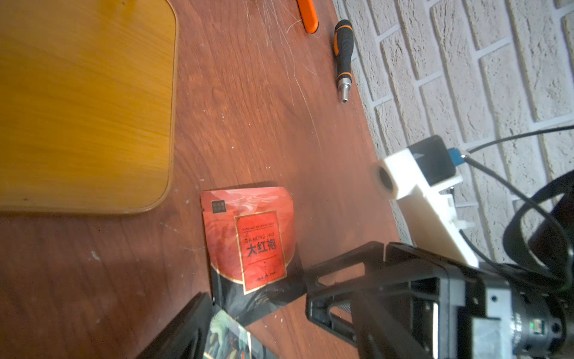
The scene depth at the spot at pixel 375,308 is 7.7 cm.
The z-distance from the camera to the spot at pixel 323,189 is 25.5 cm.
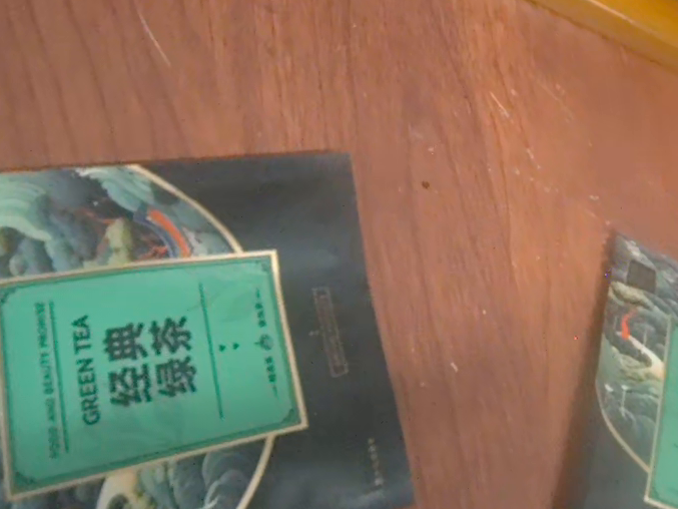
The scene depth at the spot at pixel 422,89 is 19.0 cm.
The z-distance from the camera to the spot at pixel 402,356 is 16.6 cm.
